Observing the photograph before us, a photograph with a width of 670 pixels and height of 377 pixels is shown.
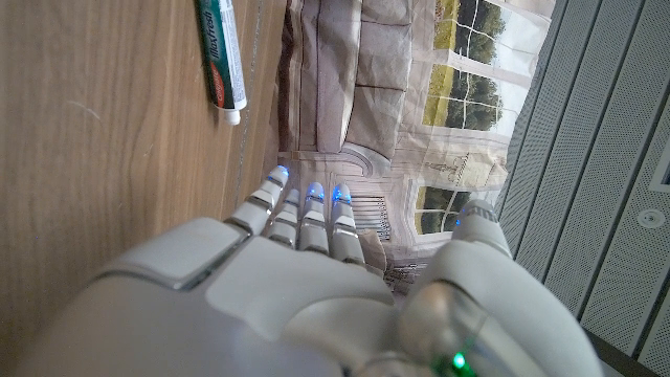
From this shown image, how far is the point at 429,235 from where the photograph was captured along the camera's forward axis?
829 mm

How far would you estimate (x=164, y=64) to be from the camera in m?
0.18

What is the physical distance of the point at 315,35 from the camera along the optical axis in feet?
2.12

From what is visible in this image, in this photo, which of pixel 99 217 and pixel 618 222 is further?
pixel 618 222

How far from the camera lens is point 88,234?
0.14m

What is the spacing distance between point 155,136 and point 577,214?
1.70m

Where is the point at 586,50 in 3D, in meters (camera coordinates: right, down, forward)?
(1.341, -0.731, 1.270)

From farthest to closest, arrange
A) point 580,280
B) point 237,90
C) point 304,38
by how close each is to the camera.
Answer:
point 580,280 → point 304,38 → point 237,90

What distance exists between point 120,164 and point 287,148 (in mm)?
532

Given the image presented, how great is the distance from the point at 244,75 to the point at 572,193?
1.63m

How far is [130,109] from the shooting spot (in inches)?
6.15

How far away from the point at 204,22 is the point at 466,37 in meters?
0.72

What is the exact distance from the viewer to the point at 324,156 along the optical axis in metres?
0.67

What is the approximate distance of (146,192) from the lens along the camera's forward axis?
188 mm

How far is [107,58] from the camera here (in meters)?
0.13

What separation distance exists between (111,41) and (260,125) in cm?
44.7

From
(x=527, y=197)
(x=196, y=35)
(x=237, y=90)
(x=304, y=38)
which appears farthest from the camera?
(x=527, y=197)

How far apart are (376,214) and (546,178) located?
1264mm

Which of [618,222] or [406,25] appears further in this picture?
[618,222]

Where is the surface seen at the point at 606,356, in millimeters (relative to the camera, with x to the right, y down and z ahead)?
(1148, 633, 1008)

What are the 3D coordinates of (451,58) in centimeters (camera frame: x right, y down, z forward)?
(31.3, -35.6, 65.2)

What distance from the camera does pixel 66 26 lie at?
11.0cm

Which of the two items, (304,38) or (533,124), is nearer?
(304,38)
